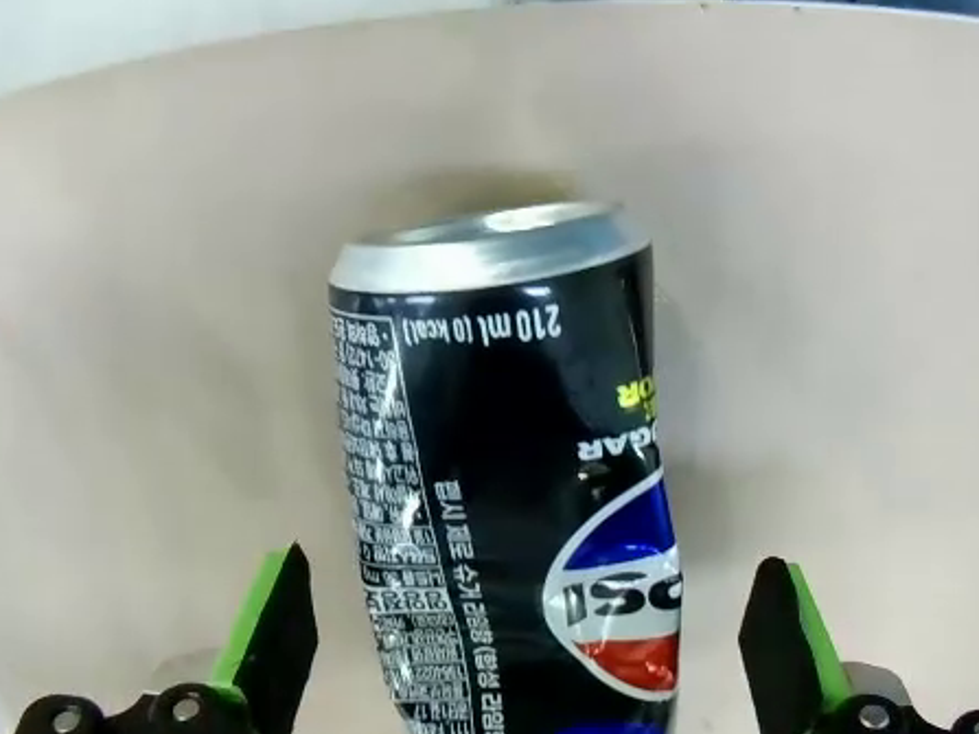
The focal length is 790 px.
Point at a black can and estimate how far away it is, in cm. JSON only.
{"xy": [491, 334], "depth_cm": 11.0}
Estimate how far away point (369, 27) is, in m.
0.14
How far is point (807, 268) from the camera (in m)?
0.15
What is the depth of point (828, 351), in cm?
16.0
